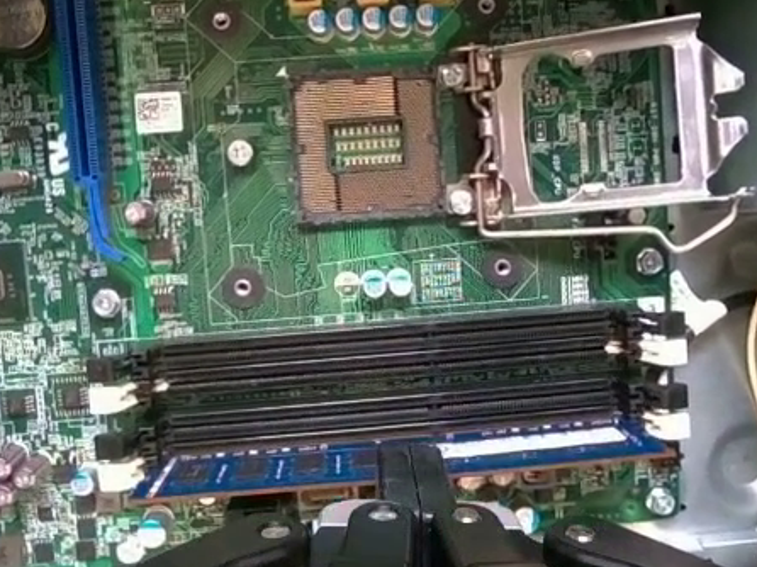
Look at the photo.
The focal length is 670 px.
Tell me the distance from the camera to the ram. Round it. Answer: The camera is 18 centimeters from the ram.
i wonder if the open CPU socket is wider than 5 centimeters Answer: no
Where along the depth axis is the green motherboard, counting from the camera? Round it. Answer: The green motherboard sits about 19 centimeters away.
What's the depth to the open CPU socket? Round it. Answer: Maybe 19 centimeters.
